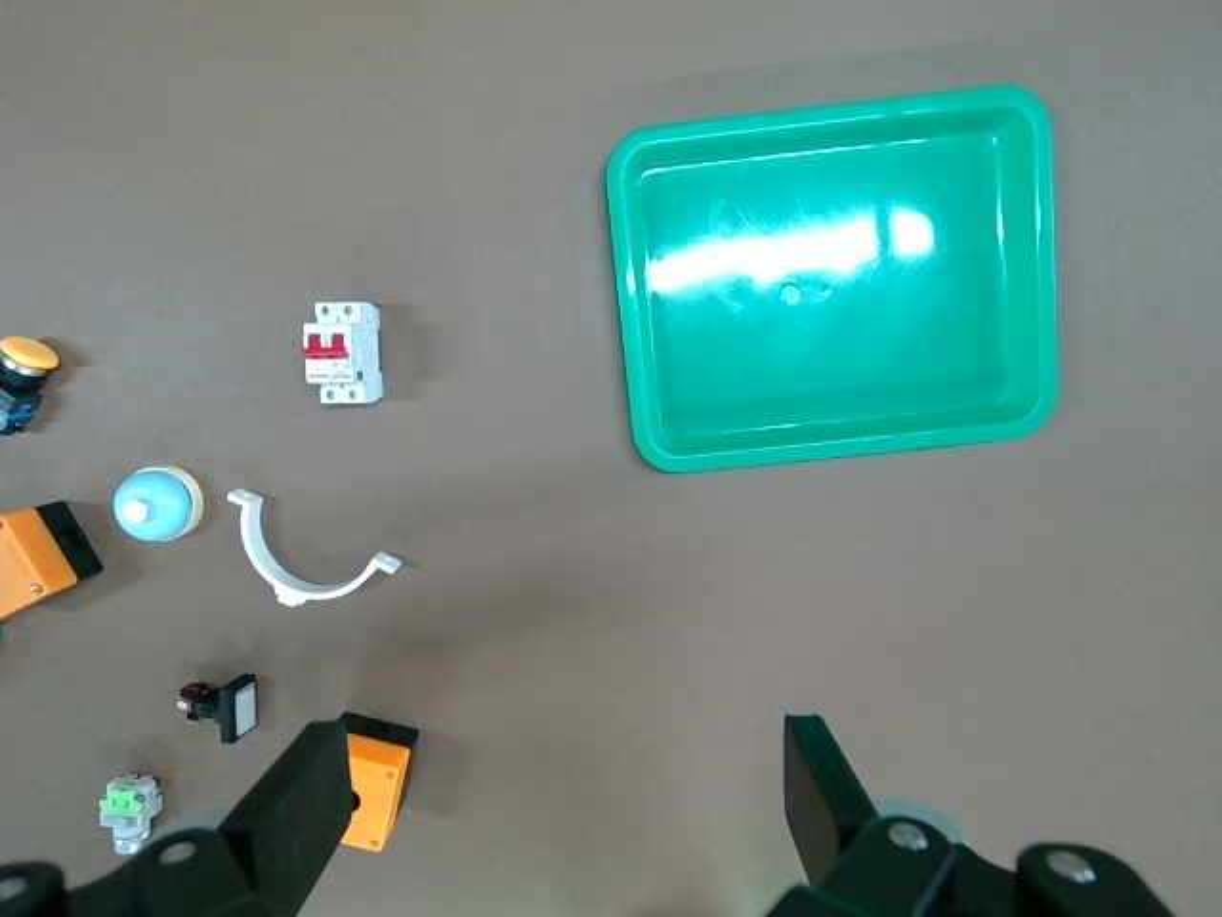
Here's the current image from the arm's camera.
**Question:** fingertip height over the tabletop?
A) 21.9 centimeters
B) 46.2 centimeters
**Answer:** B)

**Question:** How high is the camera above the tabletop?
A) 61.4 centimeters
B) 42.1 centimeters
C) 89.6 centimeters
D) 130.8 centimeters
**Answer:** A)

